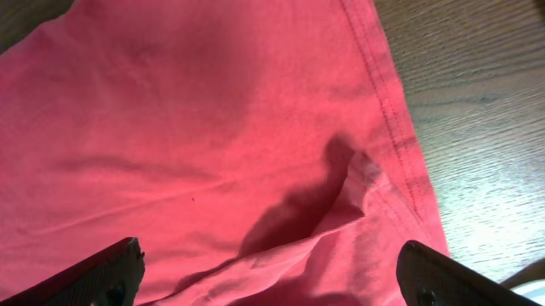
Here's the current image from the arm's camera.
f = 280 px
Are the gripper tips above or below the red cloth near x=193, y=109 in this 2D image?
Below
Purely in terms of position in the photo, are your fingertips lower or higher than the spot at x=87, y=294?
Higher
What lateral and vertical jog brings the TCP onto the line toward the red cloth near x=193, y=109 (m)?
Left: 0.06 m, up: 0.02 m
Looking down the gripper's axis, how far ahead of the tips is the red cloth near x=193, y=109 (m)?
0.12 m
